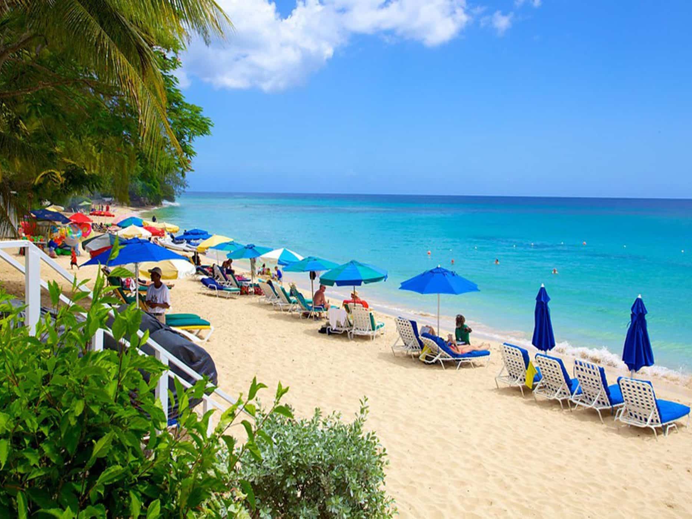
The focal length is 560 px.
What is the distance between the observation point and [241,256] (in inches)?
726

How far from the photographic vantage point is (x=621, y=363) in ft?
42.0

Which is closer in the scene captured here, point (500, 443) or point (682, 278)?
point (500, 443)

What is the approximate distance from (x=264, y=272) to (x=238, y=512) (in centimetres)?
2080

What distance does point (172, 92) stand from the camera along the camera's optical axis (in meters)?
10.7

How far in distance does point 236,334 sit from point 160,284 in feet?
6.84

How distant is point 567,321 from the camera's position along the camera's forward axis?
18.5 metres

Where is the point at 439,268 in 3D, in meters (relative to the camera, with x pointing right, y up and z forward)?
(2.01, -0.20, 12.09)

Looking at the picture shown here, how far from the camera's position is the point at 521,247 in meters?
47.7

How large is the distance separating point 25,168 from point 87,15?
6.42 metres

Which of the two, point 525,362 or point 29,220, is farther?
point 29,220

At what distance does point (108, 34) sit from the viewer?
7.17 meters

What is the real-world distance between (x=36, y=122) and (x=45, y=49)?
225 cm

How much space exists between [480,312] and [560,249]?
98.2ft

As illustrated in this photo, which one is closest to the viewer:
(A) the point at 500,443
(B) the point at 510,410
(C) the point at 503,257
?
(A) the point at 500,443

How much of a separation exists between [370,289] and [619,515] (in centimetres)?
1861

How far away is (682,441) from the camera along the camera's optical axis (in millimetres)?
7571

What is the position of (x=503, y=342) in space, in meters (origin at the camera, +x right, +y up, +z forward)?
(4.12, -2.17, 14.65)

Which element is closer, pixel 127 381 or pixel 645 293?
pixel 127 381

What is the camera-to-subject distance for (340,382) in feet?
29.2

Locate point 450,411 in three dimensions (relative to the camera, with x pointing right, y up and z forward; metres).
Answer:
(1.48, -2.15, 7.94)

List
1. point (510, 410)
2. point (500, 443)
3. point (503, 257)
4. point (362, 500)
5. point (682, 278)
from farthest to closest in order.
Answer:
point (503, 257)
point (682, 278)
point (510, 410)
point (500, 443)
point (362, 500)

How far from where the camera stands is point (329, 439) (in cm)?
300
